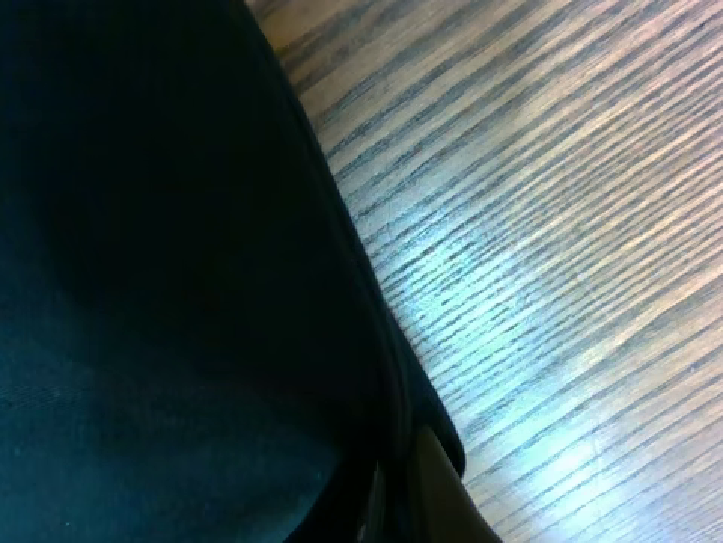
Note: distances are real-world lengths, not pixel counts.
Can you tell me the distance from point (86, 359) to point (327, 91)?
6.9 centimetres

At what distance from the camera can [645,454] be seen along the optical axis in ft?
0.476

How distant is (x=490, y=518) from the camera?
14.7 centimetres

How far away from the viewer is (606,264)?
0.107 meters

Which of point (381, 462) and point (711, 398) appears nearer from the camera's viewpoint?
point (381, 462)

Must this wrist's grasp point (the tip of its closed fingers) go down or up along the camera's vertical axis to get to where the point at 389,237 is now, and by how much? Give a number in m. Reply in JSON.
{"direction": "up", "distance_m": 0.041}

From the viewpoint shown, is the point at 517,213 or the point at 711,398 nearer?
the point at 517,213

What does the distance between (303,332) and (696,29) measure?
94mm

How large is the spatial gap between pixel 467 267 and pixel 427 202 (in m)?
0.018

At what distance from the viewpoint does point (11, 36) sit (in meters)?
0.072

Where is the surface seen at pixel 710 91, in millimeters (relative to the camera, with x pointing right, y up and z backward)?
(69, 36, -91)

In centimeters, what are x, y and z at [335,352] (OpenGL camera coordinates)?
(-0.5, -1.6, -10.1)

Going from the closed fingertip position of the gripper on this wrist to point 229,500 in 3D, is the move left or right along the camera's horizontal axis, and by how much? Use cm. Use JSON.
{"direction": "left", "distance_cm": 3.6}

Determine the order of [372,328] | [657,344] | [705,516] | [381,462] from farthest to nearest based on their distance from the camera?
1. [705,516]
2. [657,344]
3. [372,328]
4. [381,462]

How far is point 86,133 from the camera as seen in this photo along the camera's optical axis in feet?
0.262

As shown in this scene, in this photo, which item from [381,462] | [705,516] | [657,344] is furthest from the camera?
[705,516]

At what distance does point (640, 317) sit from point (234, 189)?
0.100 metres

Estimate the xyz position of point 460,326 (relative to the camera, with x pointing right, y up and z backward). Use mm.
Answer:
(22, -12, -109)

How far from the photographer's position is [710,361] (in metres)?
0.129

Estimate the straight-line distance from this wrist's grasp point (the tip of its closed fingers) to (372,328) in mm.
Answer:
24

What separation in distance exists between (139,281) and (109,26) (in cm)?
4.2

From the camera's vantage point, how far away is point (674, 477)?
15.4 cm

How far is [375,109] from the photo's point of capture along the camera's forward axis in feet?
0.275

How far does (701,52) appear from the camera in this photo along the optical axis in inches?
3.43

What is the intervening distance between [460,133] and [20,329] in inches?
3.46

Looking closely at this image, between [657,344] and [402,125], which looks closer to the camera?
[402,125]

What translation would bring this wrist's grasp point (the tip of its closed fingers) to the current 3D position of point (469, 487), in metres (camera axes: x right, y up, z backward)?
(0.025, -0.028, -0.044)
